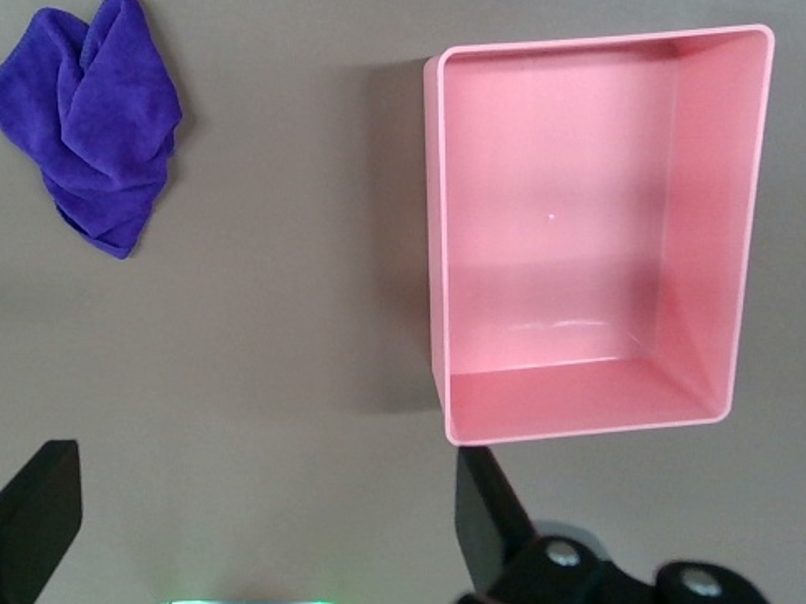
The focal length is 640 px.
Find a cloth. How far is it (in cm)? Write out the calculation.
Location: (83, 96)
Edges: (34, 16), (159, 193)
Apparent size = √((159 − 34)² + (193 − 16)²) = 217 px
Real size ≈ 17.4 cm
Depth = focal length × real size / apparent size = 640 × 17.4 / 217 = 51.3 cm
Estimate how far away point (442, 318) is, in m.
0.516
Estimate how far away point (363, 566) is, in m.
0.689
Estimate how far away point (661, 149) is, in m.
0.571
